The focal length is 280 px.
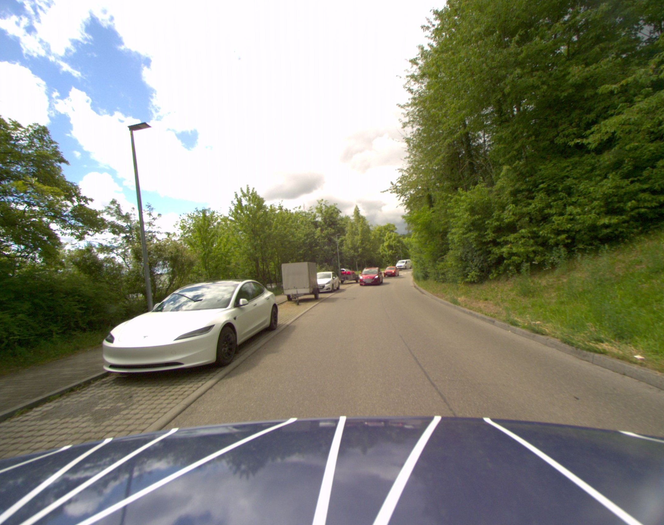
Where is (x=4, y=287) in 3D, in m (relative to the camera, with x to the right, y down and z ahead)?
(-6.35, 0.50, 5.71)

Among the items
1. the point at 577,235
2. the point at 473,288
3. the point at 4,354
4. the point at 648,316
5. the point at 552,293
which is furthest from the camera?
the point at 473,288

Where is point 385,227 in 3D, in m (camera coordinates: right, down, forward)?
(13.96, -8.73, 72.06)

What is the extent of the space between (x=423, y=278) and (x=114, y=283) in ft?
62.2

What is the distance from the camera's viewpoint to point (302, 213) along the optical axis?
3897 centimetres

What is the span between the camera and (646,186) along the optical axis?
274 inches

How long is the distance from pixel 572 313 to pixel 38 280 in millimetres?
11848

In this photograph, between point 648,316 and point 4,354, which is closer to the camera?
point 648,316

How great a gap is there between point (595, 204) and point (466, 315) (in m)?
4.59

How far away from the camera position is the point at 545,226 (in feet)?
30.7

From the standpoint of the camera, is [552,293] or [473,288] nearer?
[552,293]

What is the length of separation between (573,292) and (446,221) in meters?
8.82

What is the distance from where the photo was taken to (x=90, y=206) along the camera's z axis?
8.40 meters

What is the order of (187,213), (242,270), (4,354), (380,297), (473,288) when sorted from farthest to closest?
(187,213) > (242,270) > (380,297) > (473,288) > (4,354)

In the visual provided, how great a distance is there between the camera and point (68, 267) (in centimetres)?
920

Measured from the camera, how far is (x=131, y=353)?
4064 millimetres

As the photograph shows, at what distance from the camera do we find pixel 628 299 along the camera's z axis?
531 centimetres

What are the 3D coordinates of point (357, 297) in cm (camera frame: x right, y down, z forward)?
(154, 212, 1659)

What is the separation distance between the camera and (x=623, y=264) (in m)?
6.43

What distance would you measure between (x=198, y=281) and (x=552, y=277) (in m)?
14.3

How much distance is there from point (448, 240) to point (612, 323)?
11.3 m

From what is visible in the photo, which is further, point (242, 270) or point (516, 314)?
point (242, 270)

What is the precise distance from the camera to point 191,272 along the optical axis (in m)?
14.6
